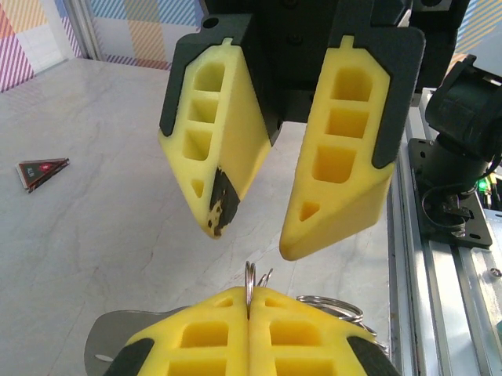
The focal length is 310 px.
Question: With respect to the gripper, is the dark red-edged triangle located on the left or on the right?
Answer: Left.

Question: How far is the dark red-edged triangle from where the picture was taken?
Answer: Approx. 40.1 cm.

